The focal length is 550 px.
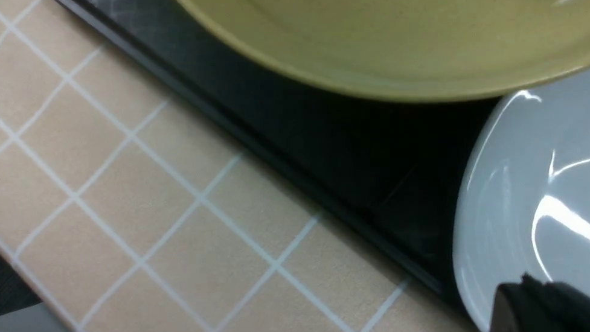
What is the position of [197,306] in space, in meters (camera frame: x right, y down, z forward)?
(-0.043, 0.062, 0.242)

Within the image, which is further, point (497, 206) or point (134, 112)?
point (134, 112)

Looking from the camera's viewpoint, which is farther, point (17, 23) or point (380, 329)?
point (17, 23)

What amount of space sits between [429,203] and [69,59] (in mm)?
194

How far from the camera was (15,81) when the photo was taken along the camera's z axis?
291mm

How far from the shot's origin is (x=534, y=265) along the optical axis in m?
0.21

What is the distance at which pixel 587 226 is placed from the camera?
218 mm

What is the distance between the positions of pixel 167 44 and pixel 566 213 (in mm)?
203

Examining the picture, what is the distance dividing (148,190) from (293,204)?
0.227 ft

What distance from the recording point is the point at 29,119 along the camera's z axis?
0.28m

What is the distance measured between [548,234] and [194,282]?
0.15 meters

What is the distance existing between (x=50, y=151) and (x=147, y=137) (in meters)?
0.05

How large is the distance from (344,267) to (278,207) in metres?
0.04

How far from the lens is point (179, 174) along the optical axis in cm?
26.2

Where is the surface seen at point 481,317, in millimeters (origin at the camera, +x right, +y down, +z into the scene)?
(69, 56, 198)

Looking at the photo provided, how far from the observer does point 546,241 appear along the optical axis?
0.22 m

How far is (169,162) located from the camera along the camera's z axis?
0.26m

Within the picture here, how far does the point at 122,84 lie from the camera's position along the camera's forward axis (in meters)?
0.28

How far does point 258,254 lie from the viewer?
0.801ft

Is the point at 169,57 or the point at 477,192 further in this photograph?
the point at 169,57

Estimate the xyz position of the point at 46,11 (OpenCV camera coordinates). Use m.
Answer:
(-0.130, -0.081, 0.301)
